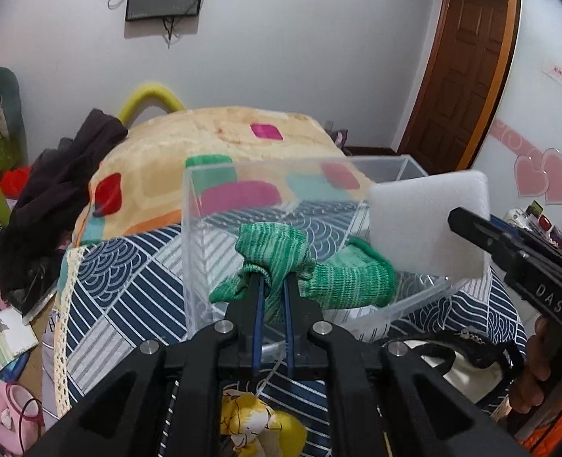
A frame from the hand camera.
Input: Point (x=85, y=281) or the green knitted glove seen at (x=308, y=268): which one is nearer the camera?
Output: I'd say the green knitted glove seen at (x=308, y=268).
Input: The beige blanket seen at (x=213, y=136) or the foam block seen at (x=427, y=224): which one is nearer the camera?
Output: I'd say the foam block.
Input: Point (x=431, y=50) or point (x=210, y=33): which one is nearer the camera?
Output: I'd say point (x=210, y=33).
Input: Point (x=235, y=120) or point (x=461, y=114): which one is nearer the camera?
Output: I'd say point (x=235, y=120).
